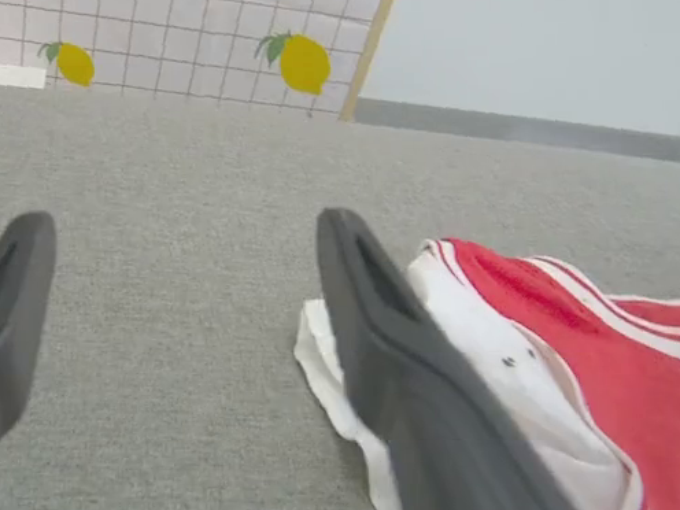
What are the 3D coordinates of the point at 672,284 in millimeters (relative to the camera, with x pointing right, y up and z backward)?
(177, -14, -424)

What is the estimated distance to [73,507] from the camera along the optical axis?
20.0 cm

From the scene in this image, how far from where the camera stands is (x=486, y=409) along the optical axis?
7.8 cm

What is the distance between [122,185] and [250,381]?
0.132 meters

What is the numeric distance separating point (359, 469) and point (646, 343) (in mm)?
161

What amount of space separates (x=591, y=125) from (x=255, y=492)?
4.455 ft

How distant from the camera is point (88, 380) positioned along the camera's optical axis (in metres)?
0.233

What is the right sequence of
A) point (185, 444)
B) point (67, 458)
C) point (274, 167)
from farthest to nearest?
point (274, 167) → point (185, 444) → point (67, 458)

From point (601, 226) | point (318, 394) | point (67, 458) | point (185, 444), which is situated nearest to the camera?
point (67, 458)

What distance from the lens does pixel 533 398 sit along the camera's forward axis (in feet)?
0.795

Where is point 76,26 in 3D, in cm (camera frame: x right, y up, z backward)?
(-34.8, 31.0, -83.0)

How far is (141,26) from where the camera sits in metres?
0.861

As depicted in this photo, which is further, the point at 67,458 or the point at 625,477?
the point at 625,477

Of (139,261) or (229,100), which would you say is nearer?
(139,261)

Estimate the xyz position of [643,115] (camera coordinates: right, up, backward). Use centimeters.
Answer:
(57.4, 27.6, -145.3)

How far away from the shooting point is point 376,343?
0.086m

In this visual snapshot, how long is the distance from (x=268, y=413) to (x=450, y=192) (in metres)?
0.227

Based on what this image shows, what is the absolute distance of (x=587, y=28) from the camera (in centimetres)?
128.0

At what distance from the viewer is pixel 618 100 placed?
141.1 cm

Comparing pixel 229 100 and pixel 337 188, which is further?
pixel 229 100

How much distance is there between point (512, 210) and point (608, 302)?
0.103 m

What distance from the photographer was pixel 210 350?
0.868 ft

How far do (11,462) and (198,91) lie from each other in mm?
805
